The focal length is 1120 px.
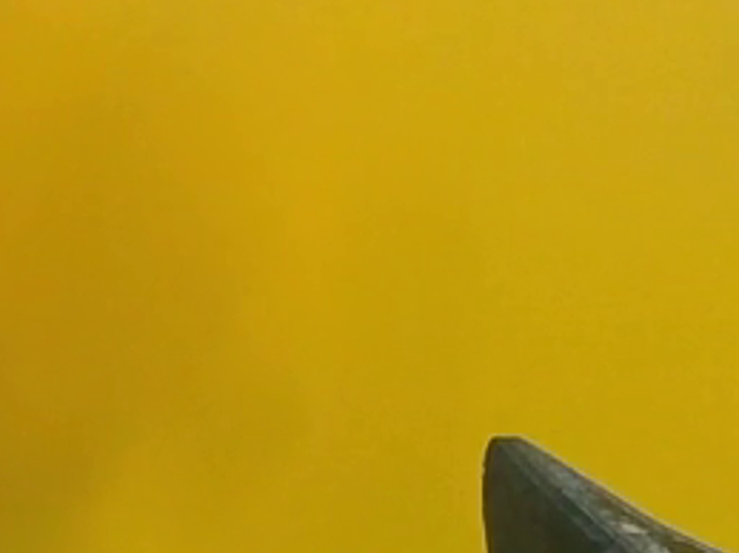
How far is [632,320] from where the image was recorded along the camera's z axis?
8.26 inches

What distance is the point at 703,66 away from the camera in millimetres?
200

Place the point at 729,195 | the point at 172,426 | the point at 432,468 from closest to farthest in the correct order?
the point at 729,195, the point at 432,468, the point at 172,426

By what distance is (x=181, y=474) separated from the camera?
0.263m

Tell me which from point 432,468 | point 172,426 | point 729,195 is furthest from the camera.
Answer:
point 172,426

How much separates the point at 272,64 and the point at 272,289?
49 millimetres

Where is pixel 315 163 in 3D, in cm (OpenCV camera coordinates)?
(-1.2, -2.4, 23.8)

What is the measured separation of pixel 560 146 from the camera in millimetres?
213

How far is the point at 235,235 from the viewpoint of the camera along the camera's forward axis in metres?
0.249

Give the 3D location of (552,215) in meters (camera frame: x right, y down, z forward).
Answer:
(0.033, -0.011, 0.215)

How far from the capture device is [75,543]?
282 millimetres

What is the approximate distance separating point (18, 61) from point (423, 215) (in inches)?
4.67

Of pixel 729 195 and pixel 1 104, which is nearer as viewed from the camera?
pixel 729 195

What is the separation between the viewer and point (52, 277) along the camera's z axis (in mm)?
277

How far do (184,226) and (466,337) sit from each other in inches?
2.87

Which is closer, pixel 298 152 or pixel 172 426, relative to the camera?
pixel 298 152

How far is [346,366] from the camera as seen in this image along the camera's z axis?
23.9cm

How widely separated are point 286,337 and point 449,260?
0.139 feet

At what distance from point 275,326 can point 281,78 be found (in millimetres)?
54

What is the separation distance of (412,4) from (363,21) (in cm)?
1.1

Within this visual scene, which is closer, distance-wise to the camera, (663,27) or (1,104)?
(663,27)

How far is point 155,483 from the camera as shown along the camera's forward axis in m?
0.267

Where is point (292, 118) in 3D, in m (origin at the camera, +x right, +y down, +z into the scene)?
(-0.017, -0.034, 0.239)
